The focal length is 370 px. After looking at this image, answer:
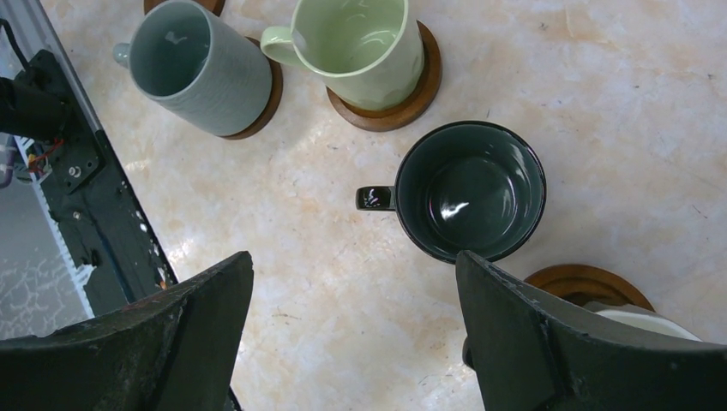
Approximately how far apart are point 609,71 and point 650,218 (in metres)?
0.120

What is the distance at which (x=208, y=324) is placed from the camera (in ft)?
0.338

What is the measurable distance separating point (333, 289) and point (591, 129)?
26.0cm

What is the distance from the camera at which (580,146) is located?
0.970ft

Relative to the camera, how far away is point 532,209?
227mm

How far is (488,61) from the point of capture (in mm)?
322

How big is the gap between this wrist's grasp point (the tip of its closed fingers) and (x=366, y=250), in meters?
0.196

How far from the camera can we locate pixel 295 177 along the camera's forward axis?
372 mm

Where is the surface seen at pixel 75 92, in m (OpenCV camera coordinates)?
(-0.375, -0.150, 0.475)

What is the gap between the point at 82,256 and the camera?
0.443 m

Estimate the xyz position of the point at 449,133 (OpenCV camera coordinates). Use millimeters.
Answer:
(55, -48, 238)

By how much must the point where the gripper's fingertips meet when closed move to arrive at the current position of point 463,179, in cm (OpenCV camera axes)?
(8.6, -4.4, 15.7)

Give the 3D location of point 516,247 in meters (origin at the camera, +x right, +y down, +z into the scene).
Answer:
(0.089, 0.023, 0.216)

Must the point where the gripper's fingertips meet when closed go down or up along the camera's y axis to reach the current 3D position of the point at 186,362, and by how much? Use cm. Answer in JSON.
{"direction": "down", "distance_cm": 1.7}

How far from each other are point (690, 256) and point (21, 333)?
0.715 metres

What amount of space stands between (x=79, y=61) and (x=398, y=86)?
45.0 centimetres

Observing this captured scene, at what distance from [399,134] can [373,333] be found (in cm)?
18.3

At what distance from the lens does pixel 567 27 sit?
304 mm

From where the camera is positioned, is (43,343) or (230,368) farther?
(230,368)

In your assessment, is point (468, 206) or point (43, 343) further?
point (468, 206)

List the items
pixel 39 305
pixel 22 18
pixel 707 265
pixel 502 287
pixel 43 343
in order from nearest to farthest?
1. pixel 43 343
2. pixel 502 287
3. pixel 707 265
4. pixel 39 305
5. pixel 22 18

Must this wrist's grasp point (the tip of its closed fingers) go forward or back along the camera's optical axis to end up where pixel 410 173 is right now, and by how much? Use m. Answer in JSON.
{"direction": "forward", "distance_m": 0.105}

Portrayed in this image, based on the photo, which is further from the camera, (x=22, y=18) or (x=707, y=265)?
(x=22, y=18)

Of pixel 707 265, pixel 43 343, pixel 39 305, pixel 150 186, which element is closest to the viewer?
pixel 43 343

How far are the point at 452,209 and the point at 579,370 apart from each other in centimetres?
24.6

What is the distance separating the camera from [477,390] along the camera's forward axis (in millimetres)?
307

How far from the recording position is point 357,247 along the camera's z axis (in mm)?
347
